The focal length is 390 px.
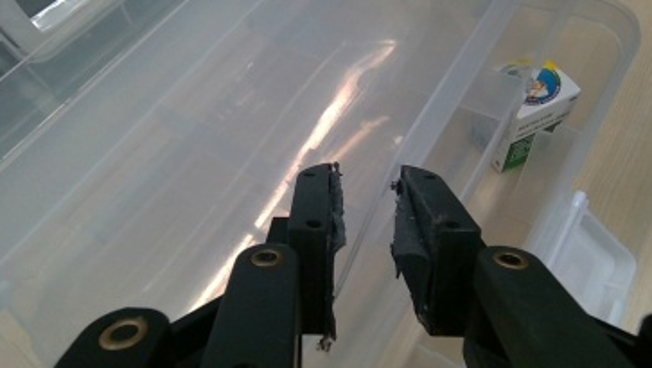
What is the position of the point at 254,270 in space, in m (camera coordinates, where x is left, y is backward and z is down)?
(0.013, -0.071, 0.016)

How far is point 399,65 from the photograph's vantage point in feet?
1.13

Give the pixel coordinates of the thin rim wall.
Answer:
[367,225]

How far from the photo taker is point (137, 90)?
36.8cm

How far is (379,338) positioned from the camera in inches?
9.81

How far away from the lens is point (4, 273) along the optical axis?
291mm

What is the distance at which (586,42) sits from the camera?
1.113ft

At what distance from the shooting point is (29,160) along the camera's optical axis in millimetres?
331

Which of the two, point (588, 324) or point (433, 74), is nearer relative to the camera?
point (588, 324)

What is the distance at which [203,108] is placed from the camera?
0.36m

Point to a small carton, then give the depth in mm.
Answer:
(536, 113), 235 mm

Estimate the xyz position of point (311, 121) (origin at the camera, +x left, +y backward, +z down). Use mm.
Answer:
(12, -339, -55)

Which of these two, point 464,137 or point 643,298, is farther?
point 464,137

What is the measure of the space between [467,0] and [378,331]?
28.5 cm

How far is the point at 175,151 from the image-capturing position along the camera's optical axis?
341mm

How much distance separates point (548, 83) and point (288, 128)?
0.20 metres

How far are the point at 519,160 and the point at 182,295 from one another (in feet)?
0.85

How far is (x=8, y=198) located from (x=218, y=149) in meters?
0.17
